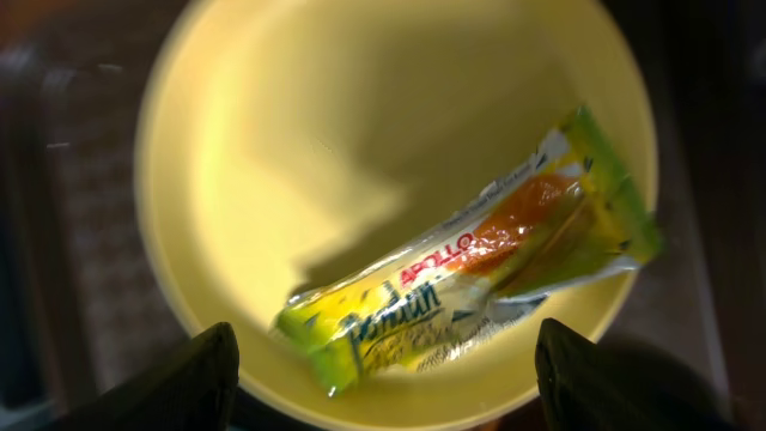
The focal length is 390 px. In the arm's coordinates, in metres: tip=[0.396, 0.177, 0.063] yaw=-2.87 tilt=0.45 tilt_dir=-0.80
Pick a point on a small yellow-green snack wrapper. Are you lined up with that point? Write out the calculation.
Small yellow-green snack wrapper: at (467, 287)
Where the gripper would land: (411, 301)
Gap right in the image ≈ 0.020 m
Gap up in the image ≈ 0.006 m
Image right, in the arm's axes = (cos(yaw), sin(yaw)) = (cos(-2.87), sin(-2.87)) = (-0.963, -0.268)
Image up, in the arm's axes = (-sin(yaw), cos(yaw)) = (0.268, -0.963)
Move = gap right * image right + gap up * image up = 0.020 * (-0.963, -0.268) + 0.006 * (0.268, -0.963) = (-0.018, -0.011) m
Goal = tip + move = (0.396, 0.177) + (-0.018, -0.011) = (0.378, 0.166) m
Length of the move = sqrt((-0.018)^2 + (-0.011)^2) = 0.021 m
Lined up (within 0.02 m)? 0.021 >= 0.02, so no
